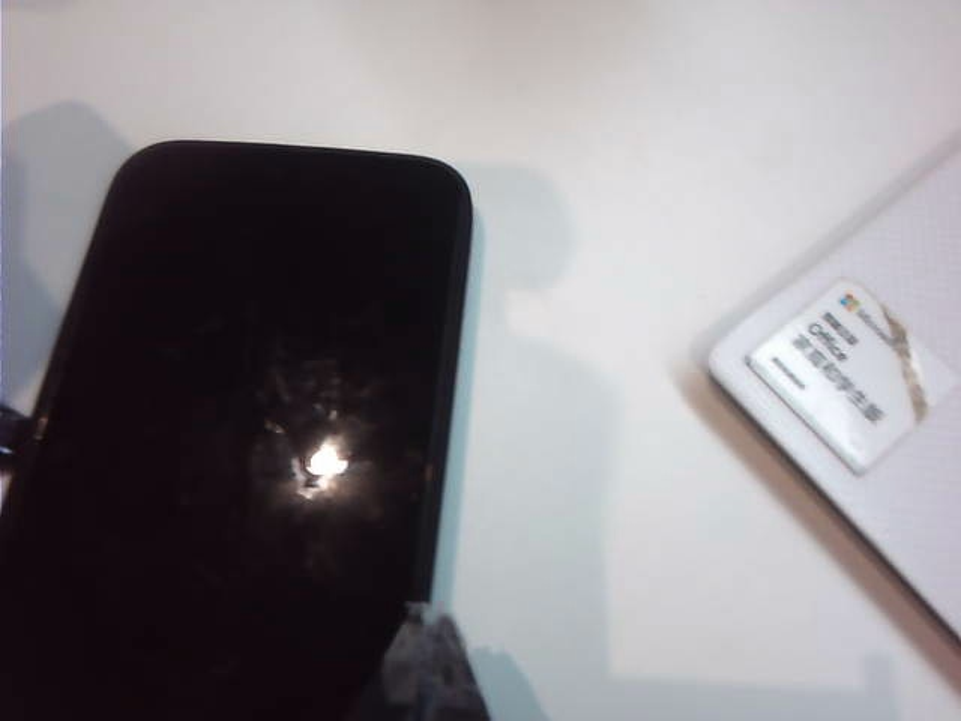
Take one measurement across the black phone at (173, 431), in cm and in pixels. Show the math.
True span: about 8.4 cm
Edge pixels: (18, 431), (448, 431)
Apparent span = 448 - 18 = 430 px
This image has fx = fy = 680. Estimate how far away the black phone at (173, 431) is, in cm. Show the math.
Distance from the camera = focal length * true span / apparent span = 680 * 8.4 / 430 = 13.3 cm
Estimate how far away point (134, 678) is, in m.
0.116
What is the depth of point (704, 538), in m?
0.131
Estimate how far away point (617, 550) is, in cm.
13.1
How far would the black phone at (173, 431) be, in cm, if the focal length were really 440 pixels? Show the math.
Distance from the camera = focal length * true span / apparent span = 440 * 8.4 / 430 = 8.6 cm
